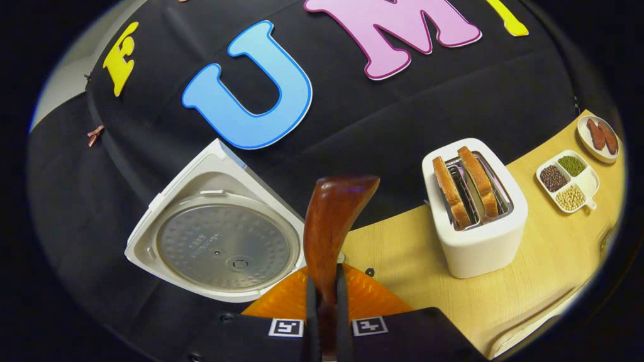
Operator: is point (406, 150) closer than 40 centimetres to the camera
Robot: No.
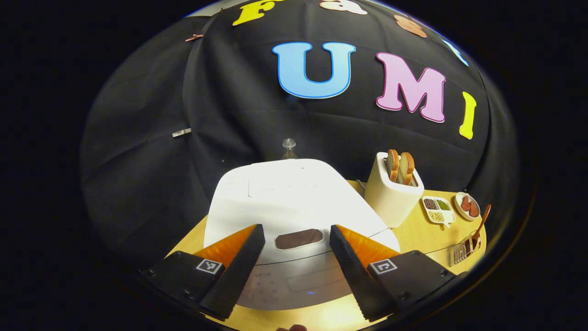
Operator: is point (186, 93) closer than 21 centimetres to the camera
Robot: No.
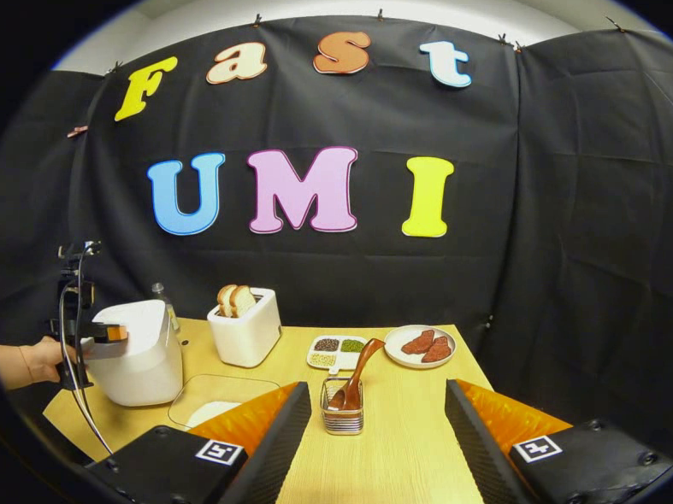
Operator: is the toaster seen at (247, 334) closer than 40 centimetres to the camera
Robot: No.
